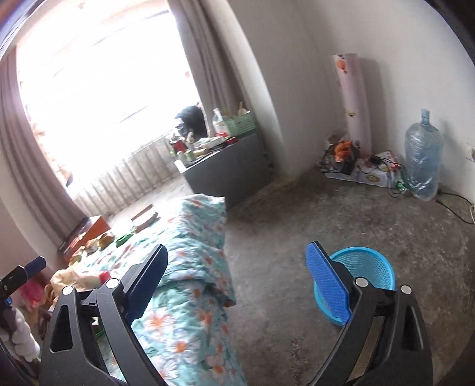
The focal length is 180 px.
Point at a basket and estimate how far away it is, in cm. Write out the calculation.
Location: (241, 126)
Edges: (228, 130), (254, 121)
Size in the image = sqrt((254 - 228)^2 + (130 - 121)^2) = 28 px
Actual size: about 19.0 cm
Depth = focal length * actual size / size in the image = 180 * 19.0 / 28 = 122.1 cm
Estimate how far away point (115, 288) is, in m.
0.062
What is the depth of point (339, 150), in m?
0.982
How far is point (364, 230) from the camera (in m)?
0.728
